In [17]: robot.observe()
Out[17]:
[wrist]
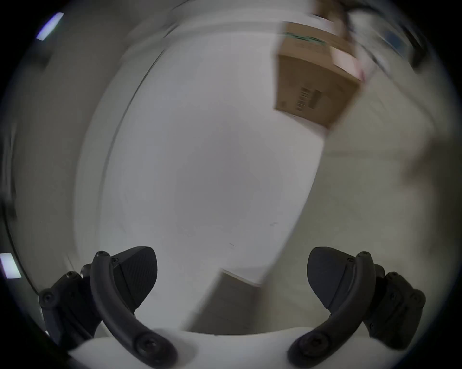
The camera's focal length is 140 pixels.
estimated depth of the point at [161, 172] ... 129 cm
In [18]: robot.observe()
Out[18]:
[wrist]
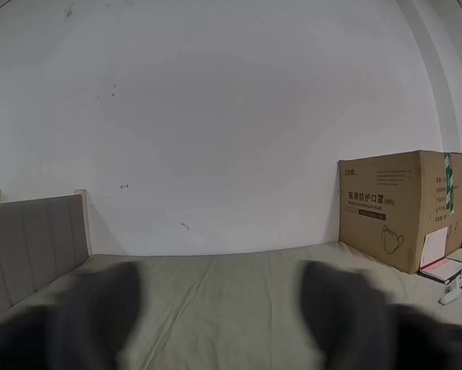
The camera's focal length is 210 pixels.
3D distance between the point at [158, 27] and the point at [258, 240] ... 147 cm
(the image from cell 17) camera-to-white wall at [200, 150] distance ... 119 cm
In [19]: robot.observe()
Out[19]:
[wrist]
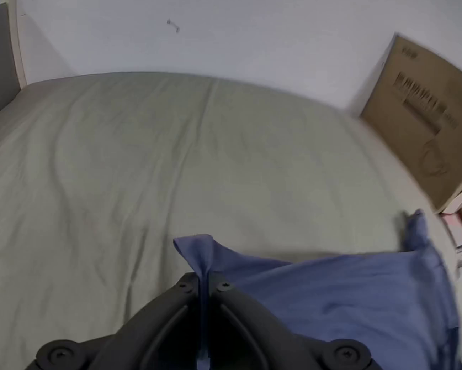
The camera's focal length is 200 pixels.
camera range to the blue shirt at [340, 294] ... 20 cm
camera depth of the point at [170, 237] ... 20 cm
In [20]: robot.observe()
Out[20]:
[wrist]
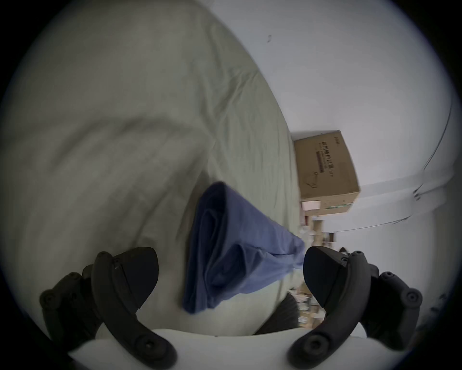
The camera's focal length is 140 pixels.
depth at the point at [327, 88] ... 63 cm
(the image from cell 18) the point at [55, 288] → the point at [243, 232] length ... 96 cm
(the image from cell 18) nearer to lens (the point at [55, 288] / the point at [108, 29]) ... The point at [55, 288]
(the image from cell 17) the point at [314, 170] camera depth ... 97 cm
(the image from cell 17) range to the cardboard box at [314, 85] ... 57 cm
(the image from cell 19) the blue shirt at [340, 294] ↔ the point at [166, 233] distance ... 22 cm
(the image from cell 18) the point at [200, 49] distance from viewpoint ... 108 cm
